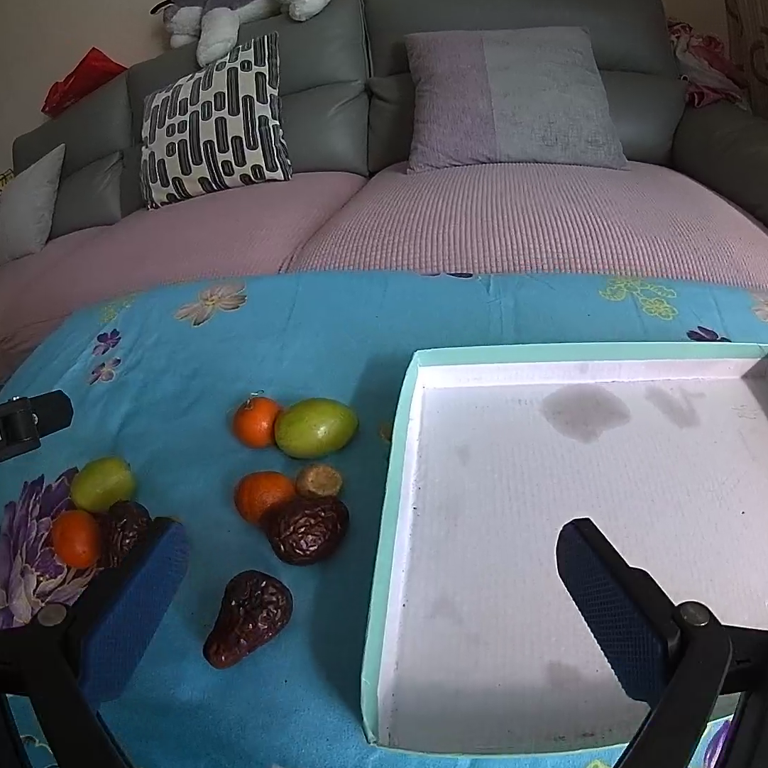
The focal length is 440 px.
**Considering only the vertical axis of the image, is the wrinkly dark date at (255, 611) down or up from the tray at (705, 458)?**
down

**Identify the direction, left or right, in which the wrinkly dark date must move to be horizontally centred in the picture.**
right

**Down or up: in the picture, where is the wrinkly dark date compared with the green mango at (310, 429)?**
down

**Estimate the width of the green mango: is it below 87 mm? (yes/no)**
yes

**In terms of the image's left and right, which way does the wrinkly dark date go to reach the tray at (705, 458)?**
right

